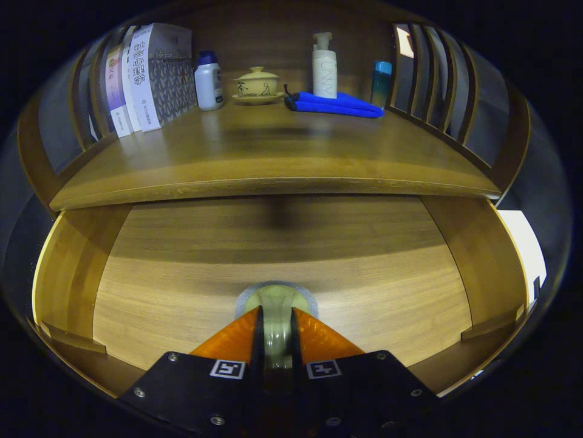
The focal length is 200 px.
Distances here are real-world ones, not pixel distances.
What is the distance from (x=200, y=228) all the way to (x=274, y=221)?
0.09m

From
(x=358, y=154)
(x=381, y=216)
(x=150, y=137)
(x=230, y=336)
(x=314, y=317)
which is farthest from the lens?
(x=381, y=216)

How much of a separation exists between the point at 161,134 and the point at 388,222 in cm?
31.9

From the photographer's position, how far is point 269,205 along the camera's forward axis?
0.837ft

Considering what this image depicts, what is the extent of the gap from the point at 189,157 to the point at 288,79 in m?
0.34

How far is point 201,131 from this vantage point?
6.94 inches

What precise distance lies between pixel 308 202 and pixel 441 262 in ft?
0.68

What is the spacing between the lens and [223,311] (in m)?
0.16

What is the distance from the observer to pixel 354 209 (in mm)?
257

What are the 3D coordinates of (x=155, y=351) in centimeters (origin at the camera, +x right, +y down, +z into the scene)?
(-12.8, 14.7, 11.3)

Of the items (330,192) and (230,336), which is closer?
(230,336)

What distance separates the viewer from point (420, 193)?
12.7cm

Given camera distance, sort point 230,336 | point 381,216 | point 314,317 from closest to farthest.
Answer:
point 230,336 → point 314,317 → point 381,216

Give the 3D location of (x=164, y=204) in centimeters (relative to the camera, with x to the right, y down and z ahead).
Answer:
(-18.8, -2.7, 25.3)

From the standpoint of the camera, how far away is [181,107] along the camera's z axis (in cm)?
24.2

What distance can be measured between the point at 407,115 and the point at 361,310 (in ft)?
1.34

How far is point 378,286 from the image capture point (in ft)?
0.59

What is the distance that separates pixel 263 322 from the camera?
0.12 metres

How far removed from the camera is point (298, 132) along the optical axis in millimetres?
171

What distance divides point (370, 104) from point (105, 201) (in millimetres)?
352

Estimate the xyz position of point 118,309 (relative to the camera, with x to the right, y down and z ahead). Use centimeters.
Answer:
(-19.6, 11.7, 13.7)

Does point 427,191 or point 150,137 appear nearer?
point 427,191

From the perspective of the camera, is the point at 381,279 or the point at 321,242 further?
the point at 321,242
